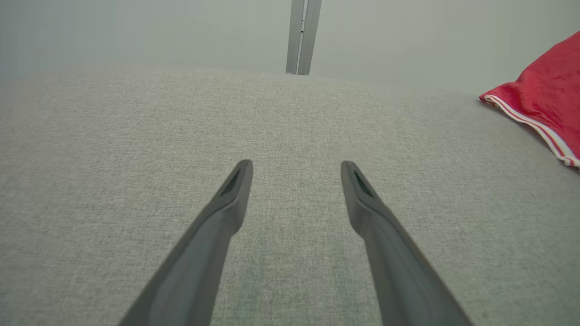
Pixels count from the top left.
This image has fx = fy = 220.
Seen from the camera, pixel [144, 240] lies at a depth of 0.134 m.
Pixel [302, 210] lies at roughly 0.160 m from the camera.
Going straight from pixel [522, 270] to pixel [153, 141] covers 0.305 m.
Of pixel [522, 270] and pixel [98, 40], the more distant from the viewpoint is pixel [98, 40].
